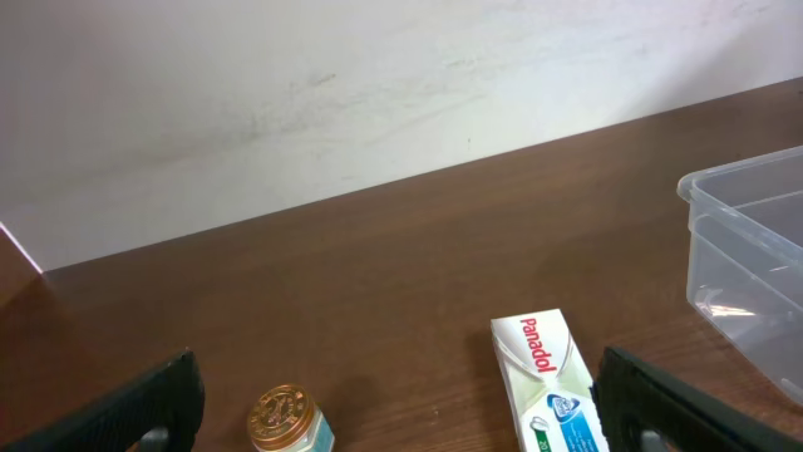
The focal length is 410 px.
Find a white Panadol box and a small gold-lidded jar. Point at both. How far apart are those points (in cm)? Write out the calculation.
White Panadol box: at (545, 372), depth ≈ 25.0 cm
Small gold-lidded jar: at (289, 427), depth ≈ 23.0 cm
Offset across the image ≈ 15.4 cm
Depth offset = 25.0 - 23.0 = 2.0 cm
Straight-line distance = √(offset across the image² + depth offset²) = √(15.4² + 2.0²) = 15.5 cm
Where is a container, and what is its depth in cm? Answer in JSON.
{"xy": [743, 195], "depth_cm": 27.7}
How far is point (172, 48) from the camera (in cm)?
52.9
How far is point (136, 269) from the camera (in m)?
0.585
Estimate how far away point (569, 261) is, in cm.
37.9
